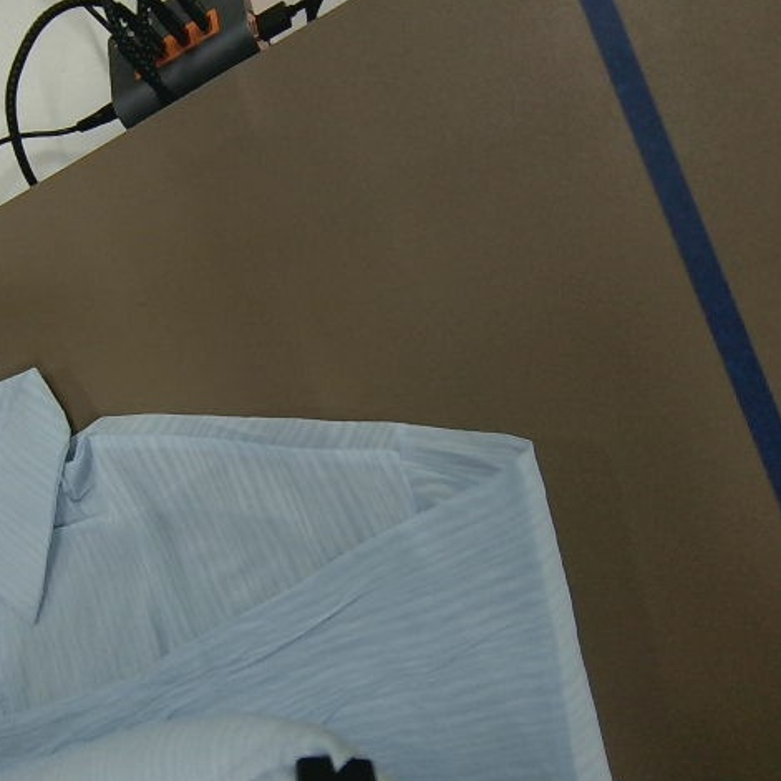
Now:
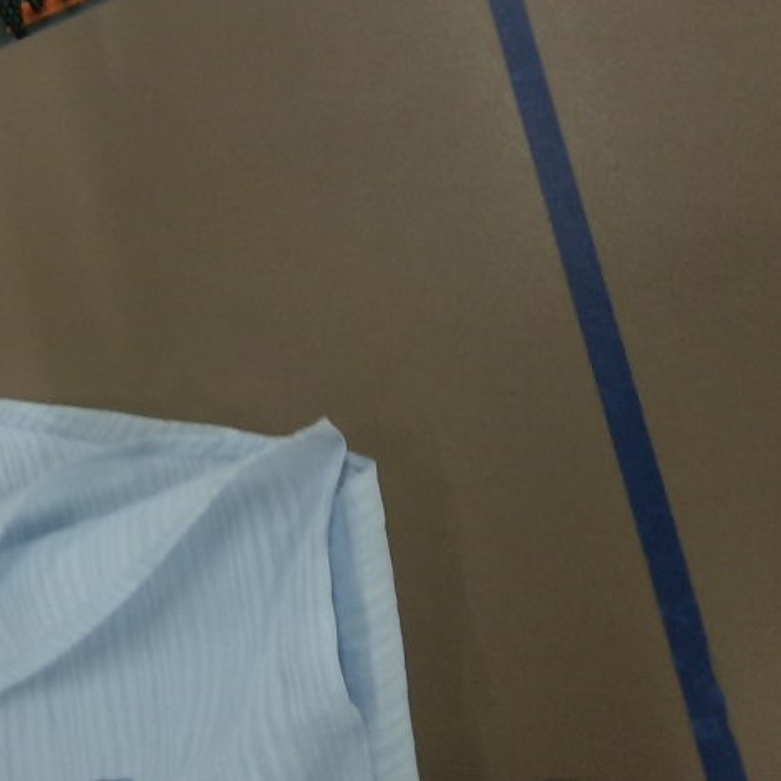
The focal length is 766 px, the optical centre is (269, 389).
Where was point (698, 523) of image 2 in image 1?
out of view
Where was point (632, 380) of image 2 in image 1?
[753, 348]
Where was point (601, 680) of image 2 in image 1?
[746, 603]
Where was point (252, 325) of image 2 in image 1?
[406, 333]
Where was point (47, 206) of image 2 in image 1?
[213, 249]
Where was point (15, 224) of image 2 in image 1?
[188, 267]
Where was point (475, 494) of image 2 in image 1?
[620, 459]
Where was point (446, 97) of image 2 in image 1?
[558, 114]
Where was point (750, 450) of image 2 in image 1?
out of view
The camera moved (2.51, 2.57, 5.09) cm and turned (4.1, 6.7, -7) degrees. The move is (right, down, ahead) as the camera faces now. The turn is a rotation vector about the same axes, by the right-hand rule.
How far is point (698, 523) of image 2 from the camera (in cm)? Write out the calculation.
In image 1: out of view, so can't triangulate
Estimated depth ≈ 21.3 cm
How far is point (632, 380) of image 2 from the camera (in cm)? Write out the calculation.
In image 1: (753, 348)
Lens distortion: small
Corrected for the turn = (753, 348) rotated by (-4.1, -6.7, 7) degrees = (635, 454)
Shift in y = 454 − 380 = 74 px
Pixels from centre = 454 − 389 = 65 px
Depth = (focal length × move down − pixels from centre × move ahead) / shift = (766 × 2.57 − 65 × 5.09) / 74 = (1968.62 − 330.85) / 74 = 1637.77 / 74 = 22.1 cm
